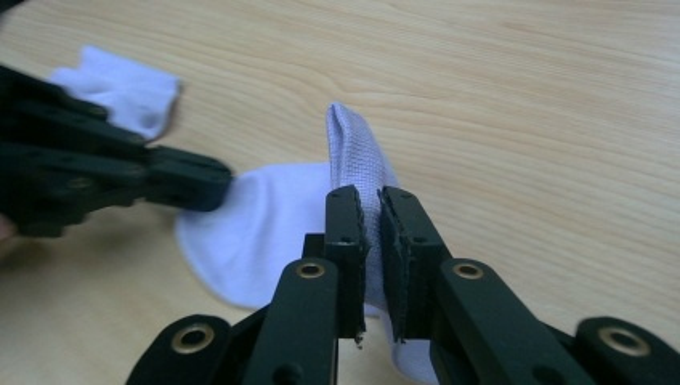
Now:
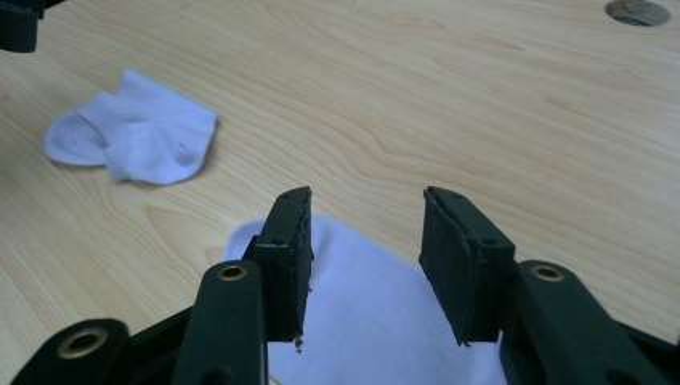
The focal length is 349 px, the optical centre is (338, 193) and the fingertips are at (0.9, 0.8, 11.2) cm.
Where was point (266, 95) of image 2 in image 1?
[226, 57]
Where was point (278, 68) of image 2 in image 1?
[237, 32]
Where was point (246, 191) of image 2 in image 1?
[209, 143]
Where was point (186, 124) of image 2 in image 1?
[147, 90]
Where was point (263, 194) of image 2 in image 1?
[225, 144]
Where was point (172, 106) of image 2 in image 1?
[133, 76]
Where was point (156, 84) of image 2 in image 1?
[115, 56]
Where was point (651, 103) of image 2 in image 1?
[607, 14]
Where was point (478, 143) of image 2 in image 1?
[436, 71]
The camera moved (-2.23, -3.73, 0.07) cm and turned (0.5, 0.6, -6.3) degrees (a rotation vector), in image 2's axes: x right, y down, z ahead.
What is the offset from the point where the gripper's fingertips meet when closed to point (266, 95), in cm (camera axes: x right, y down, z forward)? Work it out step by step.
Same point in image 1: (226, 57)
Lens distortion: small
Without the rotation = (226, 57) rotated by (-0.5, -0.6, 6.3) degrees = (238, 48)
Shift in y = 48 − 95 = -47 px
Pixels from centre = 48 − 193 = -145 px
Depth = (focal length × move down − pixels from centre × move ahead) ÷ shift = (349 × (-3.73) − (-145) × 0.07) ÷ (-47) = (-1301.77 − (-10.15)) ÷ (-47) = -1291.62 ÷ (-47) = 27.5 cm
Right of the camera = (x − centre x) × depth ÷ focal length = (266 − 338) × 27.5 ÷ 349 = -5.7 cm
Down from the camera = (y − centre y) × depth ÷ focal length = (95 − 193) × 27.5 ÷ 349 = -7.7 cm
From the fingertips = (right, down, depth) − fingertips = (-5.7, -7.7, 27.5) − (0.9, 0.8, 11.2) = (-6.6, -8.5, 16.3) cm
Would the fingertips close on that exact spot? no
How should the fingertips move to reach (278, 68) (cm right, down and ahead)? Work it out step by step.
Same point in image 1: (237, 32)
Lens distortion: small
Without the rotation = (237, 32) rotated by (-0.5, -0.6, 6.3) degrees = (252, 25)
Shift in y = 25 − 68 = -43 px
Pixels from centre = 25 − 193 = -168 px
Depth = (focal length × move down − pixels from centre × move ahead) ÷ shift = (349 × (-3.73) − (-168) × 0.07) ÷ (-43) = (-1301.77 − (-11.76)) ÷ (-43) = -1290.01 ÷ (-43) = 30.0 cm
Right of the camera = (x − centre x) × depth ÷ focal length = (278 − 338) × 30.0 ÷ 349 = -5.2 cm
Down from the camera = (y − centre y) × depth ÷ focal length = (68 − 193) × 30.0 ÷ 349 = -10.7 cm
From the fingertips = (right, down, depth) − fingertips = (-5.2, -10.7, 30.0) − (0.9, 0.8, 11.2) = (-6.1, -11.5, 18.8) cm
Would the fingertips close on that exact spot? no
